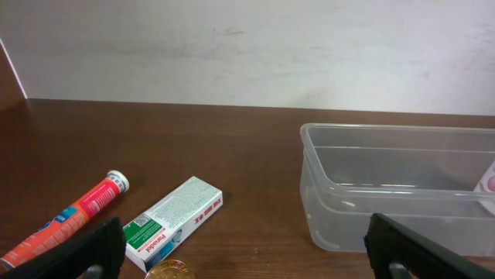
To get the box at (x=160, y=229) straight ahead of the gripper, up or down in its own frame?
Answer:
down
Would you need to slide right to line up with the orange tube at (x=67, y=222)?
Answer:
No.
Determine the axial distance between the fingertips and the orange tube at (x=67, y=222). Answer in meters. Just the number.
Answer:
0.136
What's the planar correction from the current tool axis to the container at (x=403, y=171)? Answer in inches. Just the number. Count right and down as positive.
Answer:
8.9, 5.1
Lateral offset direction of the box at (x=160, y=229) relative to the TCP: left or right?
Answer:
left
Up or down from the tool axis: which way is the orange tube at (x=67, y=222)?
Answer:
down
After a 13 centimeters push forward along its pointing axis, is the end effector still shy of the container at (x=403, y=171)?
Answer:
Yes.
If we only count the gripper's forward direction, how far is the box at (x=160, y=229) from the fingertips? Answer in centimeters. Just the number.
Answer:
12.8
